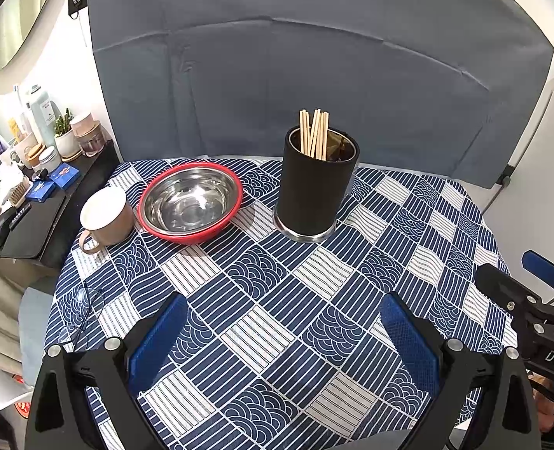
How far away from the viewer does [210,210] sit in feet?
1.35

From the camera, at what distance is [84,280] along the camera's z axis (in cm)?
31.1

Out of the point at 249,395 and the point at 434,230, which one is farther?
the point at 434,230

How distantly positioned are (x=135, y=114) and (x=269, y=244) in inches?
16.42

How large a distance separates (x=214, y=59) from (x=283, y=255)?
14.96 inches

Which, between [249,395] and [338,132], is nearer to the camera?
[249,395]

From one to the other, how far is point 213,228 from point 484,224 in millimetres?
670

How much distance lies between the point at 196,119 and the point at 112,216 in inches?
10.48

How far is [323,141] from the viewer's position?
0.35 metres

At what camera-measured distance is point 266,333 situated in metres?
0.30

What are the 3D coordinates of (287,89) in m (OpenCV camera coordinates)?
(0.019, -0.265, 0.413)

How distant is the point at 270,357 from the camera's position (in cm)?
28.0

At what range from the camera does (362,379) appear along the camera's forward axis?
262mm

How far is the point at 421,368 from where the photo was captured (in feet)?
0.21

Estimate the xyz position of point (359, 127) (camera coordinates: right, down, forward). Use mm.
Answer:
(181, -218, 479)

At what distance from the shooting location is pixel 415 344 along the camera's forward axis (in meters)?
0.07

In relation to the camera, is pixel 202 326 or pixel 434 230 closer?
pixel 202 326

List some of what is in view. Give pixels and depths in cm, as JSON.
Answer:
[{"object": "black holder", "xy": [317, 191], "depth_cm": 33.0}, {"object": "cup", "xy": [107, 217], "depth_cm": 32.3}, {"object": "desk", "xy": [268, 323], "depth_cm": 31.0}, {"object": "chopsticks", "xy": [313, 133], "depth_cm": 34.4}, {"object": "red-rimmed bowl", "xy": [191, 205], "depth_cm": 41.4}]
